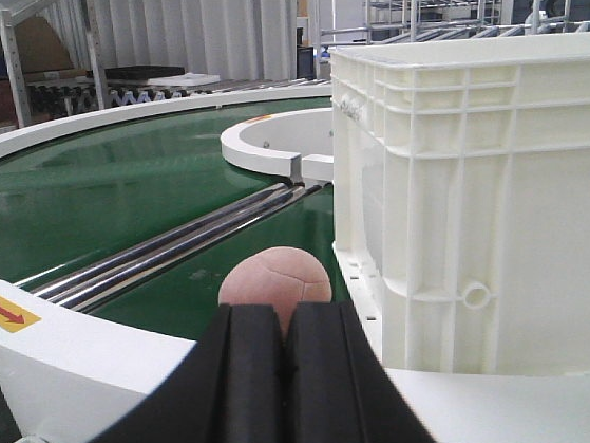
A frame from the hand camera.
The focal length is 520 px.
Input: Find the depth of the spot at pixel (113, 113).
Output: Approximately 136.7 centimeters
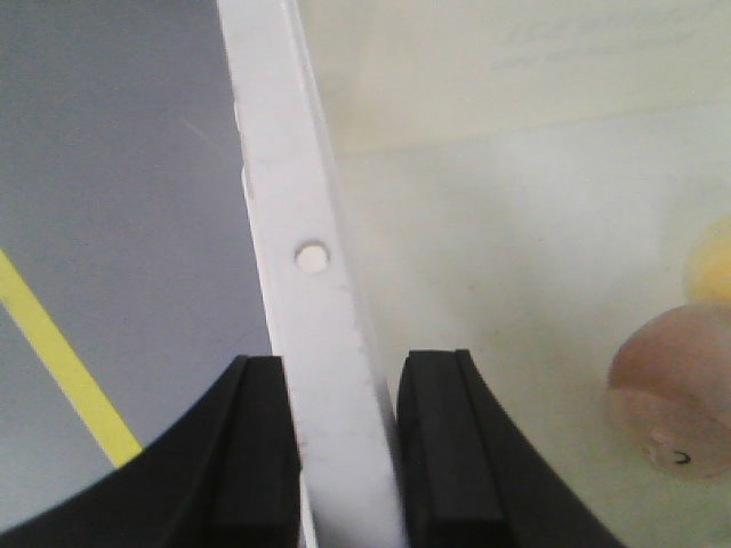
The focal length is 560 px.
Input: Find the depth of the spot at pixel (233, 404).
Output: Approximately 9.1 centimeters
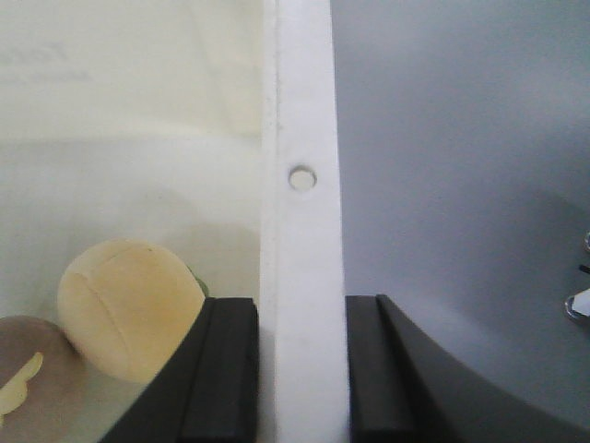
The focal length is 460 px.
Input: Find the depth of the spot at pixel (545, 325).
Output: Approximately 111.8 centimeters
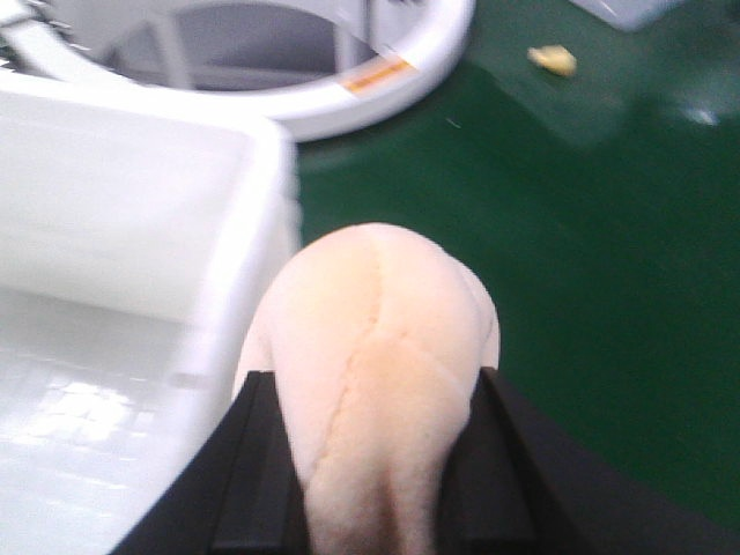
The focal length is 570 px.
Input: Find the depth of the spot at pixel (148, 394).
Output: Approximately 40.7 centimeters
